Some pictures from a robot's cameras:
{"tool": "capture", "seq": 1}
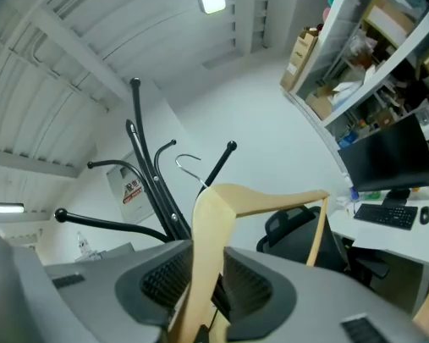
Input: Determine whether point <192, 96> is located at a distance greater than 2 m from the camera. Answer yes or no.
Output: no
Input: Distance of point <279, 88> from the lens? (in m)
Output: around 1.235 m
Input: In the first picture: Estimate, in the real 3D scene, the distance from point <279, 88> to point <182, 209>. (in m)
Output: around 1.600 m
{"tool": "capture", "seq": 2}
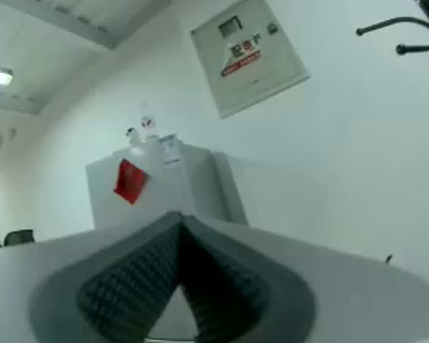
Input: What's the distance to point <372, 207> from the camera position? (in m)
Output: around 0.950 m
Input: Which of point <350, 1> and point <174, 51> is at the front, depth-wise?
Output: point <350, 1>
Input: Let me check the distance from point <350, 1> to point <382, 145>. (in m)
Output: around 0.679 m
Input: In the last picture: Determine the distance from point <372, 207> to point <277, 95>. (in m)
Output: around 0.638 m
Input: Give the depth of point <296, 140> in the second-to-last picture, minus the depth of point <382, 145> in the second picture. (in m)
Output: 0.196 m
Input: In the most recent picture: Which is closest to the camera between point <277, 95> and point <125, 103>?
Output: point <277, 95>
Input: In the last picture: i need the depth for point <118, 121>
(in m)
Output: around 1.803 m
